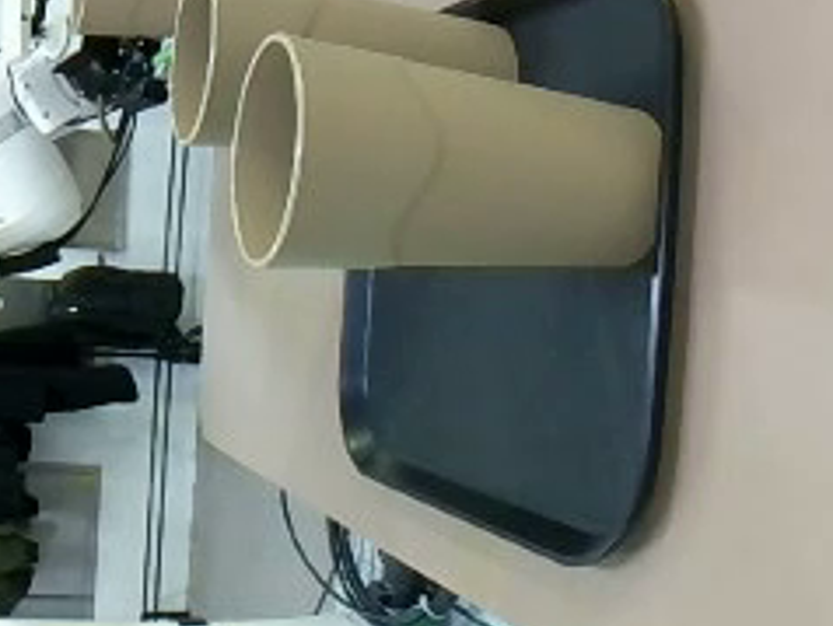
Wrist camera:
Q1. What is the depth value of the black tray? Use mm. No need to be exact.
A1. Approx. 616 mm

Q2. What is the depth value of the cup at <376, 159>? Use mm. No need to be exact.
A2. Approx. 432 mm

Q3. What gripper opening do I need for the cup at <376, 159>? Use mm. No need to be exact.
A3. Approx. 71 mm

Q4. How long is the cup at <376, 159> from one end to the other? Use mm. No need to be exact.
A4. Approx. 170 mm

